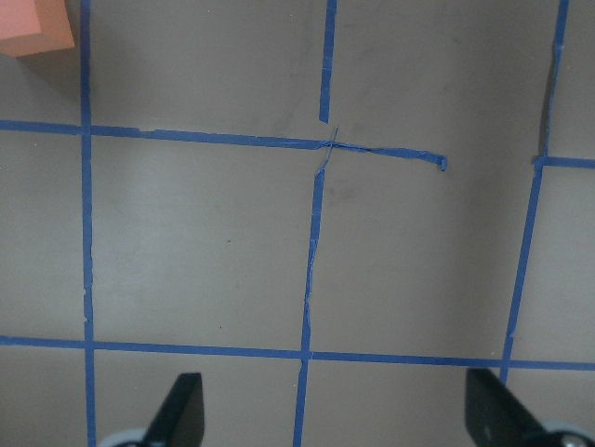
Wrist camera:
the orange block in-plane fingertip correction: left 24.4 centimeters; up 20.7 centimeters
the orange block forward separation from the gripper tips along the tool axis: 23.1 centimeters
